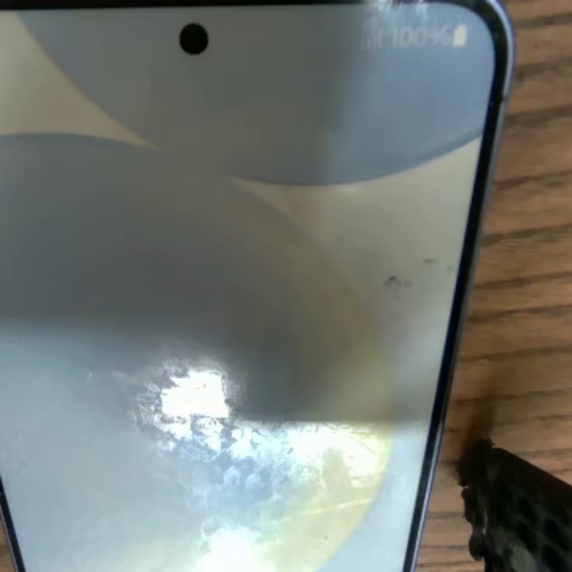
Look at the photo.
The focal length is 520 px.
Estimate the sideways and vertical offset of the phone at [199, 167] from the gripper's line of sight. [centimetres] Use signs: + is right and up. -> (-0.3, 5.7)
